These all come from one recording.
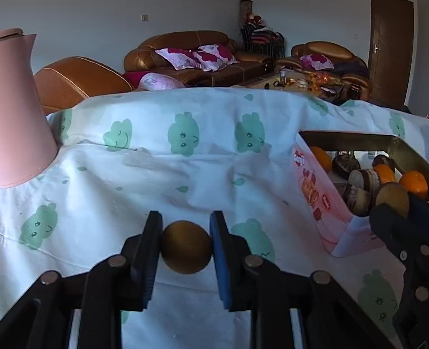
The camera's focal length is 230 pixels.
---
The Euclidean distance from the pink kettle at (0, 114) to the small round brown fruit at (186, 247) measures 29.2 cm.
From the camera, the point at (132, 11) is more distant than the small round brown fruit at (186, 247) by 192.7 cm.
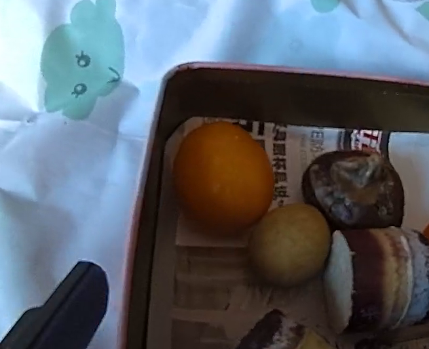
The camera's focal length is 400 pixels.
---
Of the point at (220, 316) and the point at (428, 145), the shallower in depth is the point at (220, 316).
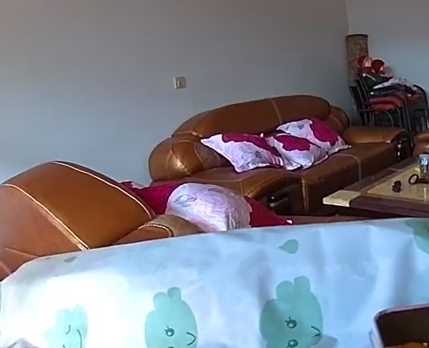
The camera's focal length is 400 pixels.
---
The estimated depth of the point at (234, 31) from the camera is 324.6 cm.
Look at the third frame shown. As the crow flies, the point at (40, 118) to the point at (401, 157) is 285.8 cm.
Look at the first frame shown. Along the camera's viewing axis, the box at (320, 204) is 19.5 cm out.
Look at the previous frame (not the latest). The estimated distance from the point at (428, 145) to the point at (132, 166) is 13.7 cm.
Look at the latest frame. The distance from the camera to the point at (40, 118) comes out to 224.0 cm.
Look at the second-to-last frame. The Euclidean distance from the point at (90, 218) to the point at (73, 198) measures 1.3 cm.
